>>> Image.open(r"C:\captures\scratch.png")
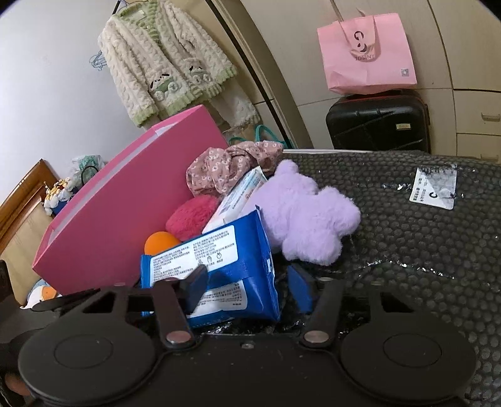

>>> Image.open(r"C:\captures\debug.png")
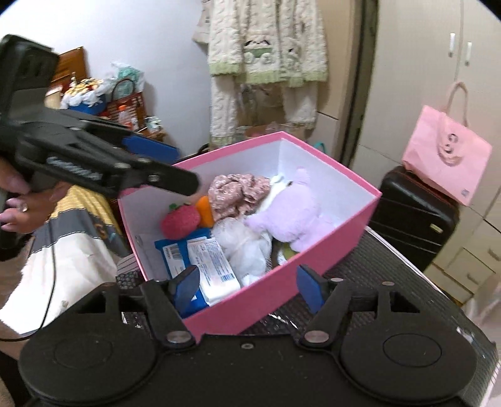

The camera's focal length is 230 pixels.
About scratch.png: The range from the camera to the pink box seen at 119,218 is 224 millimeters.
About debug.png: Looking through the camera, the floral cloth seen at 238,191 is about 320 millimeters away.
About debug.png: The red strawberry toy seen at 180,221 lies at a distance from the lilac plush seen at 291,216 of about 150 millimeters.
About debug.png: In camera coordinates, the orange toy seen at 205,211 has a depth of 337 millimeters.
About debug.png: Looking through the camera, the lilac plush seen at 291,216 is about 272 millimeters away.
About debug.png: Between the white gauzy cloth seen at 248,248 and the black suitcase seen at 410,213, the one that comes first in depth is the white gauzy cloth.
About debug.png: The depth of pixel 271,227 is 280 millimeters.
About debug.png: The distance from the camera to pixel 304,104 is 1083 millimeters.
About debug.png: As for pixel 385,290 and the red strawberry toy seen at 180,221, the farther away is the red strawberry toy seen at 180,221.
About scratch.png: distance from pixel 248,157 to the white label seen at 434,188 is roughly 186 millimeters
